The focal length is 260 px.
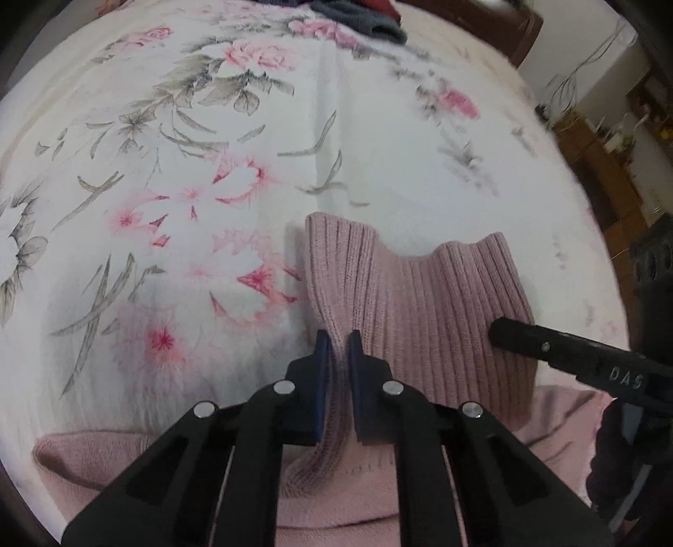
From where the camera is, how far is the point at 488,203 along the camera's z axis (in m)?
0.24

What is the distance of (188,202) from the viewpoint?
136mm

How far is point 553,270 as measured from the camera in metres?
0.23

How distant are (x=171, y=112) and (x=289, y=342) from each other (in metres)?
0.21

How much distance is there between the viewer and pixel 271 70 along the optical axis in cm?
21.2

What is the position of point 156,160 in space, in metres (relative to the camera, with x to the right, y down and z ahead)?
(-0.130, -0.083, 0.136)

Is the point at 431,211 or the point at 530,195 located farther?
the point at 530,195

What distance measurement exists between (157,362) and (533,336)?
20.3cm

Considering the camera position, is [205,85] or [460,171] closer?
[205,85]

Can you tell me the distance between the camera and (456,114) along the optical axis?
0.994 feet

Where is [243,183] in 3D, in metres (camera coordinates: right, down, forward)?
(-0.062, -0.061, 0.153)

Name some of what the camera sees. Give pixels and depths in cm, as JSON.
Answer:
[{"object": "flowered bed", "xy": [168, 168], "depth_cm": 13.8}, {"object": "pink ribbed sweater", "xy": [420, 303], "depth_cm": 15.7}]

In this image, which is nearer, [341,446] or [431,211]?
[341,446]

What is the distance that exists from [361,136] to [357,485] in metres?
0.27

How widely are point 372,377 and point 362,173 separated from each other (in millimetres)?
160

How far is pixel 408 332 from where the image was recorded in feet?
0.48

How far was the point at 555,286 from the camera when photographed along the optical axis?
0.728 feet

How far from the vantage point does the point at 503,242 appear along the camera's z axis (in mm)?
158
